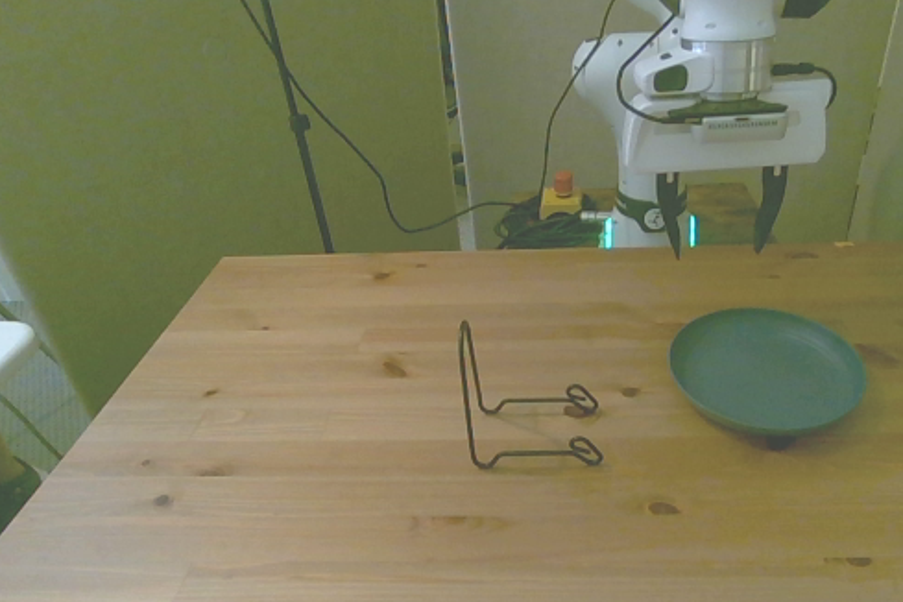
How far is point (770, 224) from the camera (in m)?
0.750
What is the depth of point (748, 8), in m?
0.626
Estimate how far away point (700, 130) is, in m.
0.699
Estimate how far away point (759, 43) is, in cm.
64.0
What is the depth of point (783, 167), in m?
0.722
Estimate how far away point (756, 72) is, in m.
0.650
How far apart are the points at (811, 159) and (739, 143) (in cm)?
7.5
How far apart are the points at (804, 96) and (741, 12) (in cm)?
11.0
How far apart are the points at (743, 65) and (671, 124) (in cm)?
8.6
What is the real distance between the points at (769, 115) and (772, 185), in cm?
7.3
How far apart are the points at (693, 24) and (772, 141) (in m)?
0.138
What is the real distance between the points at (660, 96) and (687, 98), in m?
0.029
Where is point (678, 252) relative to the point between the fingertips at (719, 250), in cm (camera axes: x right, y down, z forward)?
-4.6, 0.3, -1.1
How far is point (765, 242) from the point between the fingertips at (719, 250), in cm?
4.8
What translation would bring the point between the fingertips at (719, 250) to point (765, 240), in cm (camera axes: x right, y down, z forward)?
4.5, -0.9, -1.6
